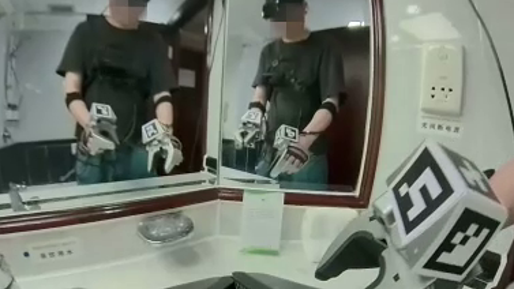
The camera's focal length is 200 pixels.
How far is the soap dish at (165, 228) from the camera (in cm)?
38.9
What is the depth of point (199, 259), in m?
0.42
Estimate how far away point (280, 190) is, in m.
0.47
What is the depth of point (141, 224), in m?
0.38
